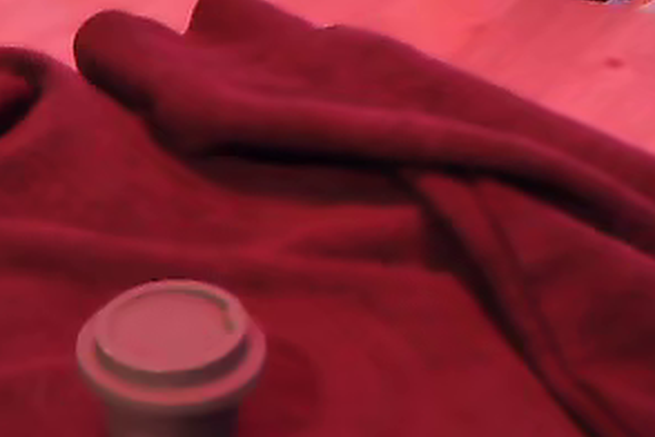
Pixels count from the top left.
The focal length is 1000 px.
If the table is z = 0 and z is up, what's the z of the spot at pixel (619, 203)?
Its height is 3.1 cm.
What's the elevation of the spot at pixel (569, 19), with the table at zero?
Its height is 0.0 cm.
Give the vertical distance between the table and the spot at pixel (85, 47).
It's 2.9 cm up.
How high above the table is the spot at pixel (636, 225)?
It's 2.8 cm up.
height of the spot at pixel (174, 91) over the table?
Its height is 2.9 cm.
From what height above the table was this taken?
It's 15.8 cm up.
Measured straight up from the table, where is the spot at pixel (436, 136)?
Its height is 3.5 cm.
